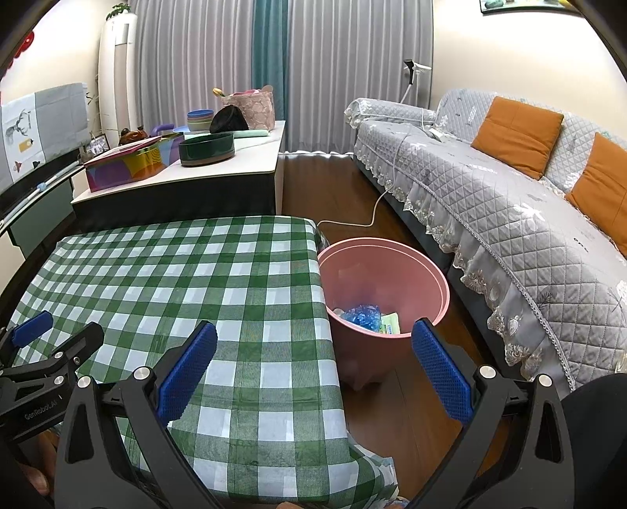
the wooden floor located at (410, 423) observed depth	409mm
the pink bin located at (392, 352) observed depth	337mm
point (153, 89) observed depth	1514mm
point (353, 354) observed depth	367mm
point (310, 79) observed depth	1766mm
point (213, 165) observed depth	478mm
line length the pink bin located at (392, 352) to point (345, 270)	213mm
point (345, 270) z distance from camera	505mm
